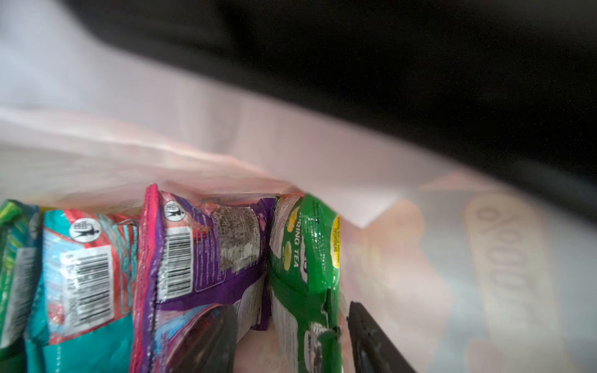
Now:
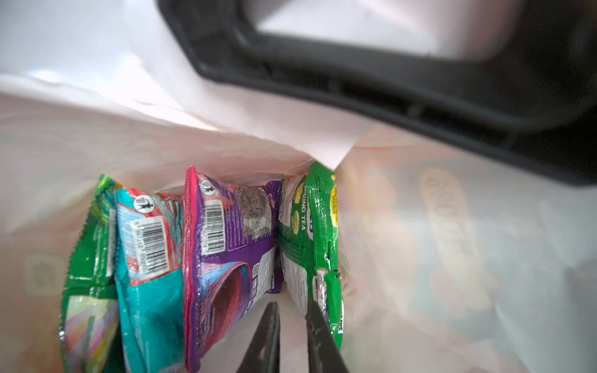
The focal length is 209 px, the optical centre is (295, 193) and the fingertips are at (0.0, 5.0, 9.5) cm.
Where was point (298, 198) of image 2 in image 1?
[292, 226]
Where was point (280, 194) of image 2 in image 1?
[273, 215]
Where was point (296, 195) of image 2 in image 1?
[289, 221]
